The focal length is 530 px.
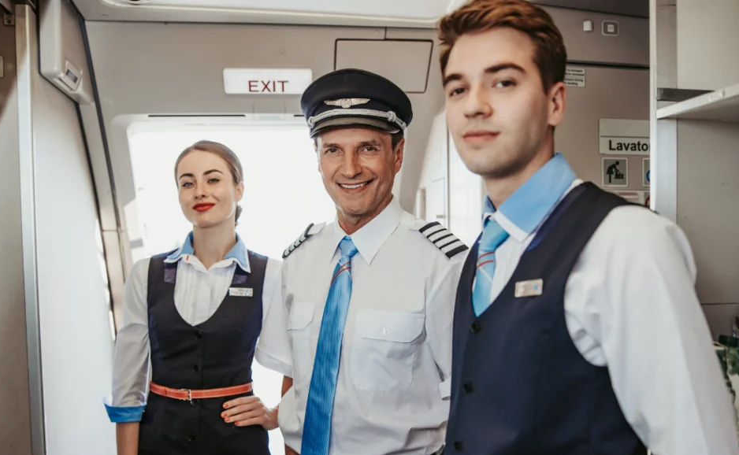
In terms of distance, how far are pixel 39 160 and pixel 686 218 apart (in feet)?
7.79

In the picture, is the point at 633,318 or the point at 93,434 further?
the point at 93,434

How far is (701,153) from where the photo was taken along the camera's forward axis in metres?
1.37

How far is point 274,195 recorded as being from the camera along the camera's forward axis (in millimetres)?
3405

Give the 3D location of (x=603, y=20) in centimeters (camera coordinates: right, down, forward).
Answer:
(102, -90, 234)

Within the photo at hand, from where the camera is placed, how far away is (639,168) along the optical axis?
2.30 m

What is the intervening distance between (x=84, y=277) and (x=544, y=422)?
8.02 ft

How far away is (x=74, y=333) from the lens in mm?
2500

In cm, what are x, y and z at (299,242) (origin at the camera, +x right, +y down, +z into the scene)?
(-25, 5, 192)

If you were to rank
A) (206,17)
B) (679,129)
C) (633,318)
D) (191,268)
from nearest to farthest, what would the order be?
1. (633,318)
2. (679,129)
3. (191,268)
4. (206,17)

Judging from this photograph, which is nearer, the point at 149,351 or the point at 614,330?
the point at 614,330

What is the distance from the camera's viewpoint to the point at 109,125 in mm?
2797

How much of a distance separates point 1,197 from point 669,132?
234 cm

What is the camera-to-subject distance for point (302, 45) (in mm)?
2693

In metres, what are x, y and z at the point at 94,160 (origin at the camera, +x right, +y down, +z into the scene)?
(-1.47, -0.36, 2.86)

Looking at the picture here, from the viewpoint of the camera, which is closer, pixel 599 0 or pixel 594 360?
pixel 594 360

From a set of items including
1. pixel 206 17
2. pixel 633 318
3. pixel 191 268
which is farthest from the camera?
pixel 206 17

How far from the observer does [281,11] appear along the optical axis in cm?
250

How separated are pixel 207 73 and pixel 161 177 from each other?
0.82m

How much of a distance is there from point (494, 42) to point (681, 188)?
2.15 feet

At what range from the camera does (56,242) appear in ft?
7.72

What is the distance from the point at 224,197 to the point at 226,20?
984mm

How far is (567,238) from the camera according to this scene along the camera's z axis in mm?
1011
